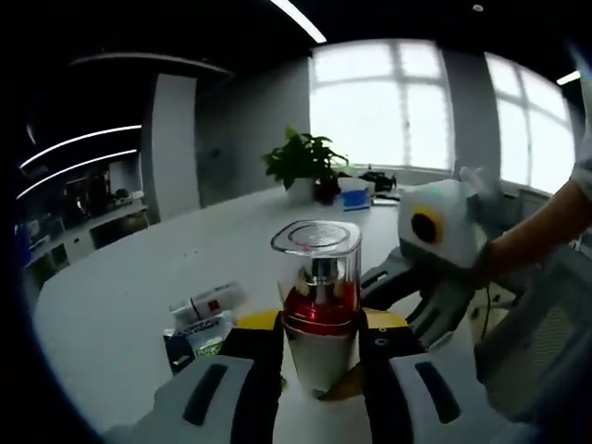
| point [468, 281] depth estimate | 10.5 centimetres. |
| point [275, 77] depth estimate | 211.8 centimetres. |
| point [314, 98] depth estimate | 209.7 centimetres. |
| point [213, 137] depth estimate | 270.5 centimetres. |
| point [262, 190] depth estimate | 267.9 centimetres. |
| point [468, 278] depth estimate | 10.4 centimetres. |
